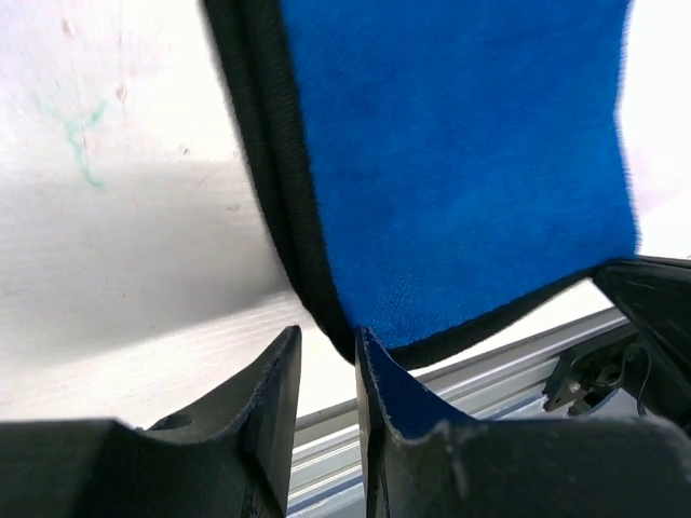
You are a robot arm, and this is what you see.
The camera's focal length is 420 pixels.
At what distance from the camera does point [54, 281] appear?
12.2 centimetres
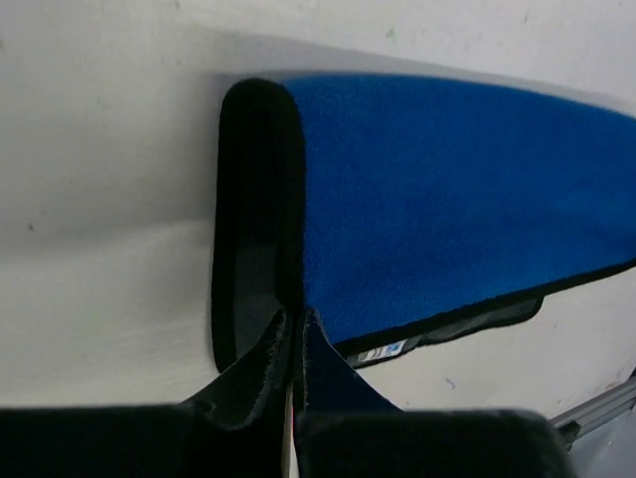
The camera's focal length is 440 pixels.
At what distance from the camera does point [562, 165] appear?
22.7 centimetres
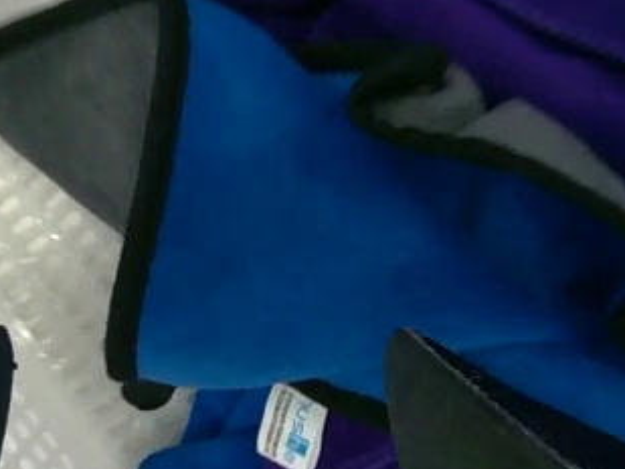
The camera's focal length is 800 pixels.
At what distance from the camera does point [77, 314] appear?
30.3 centimetres
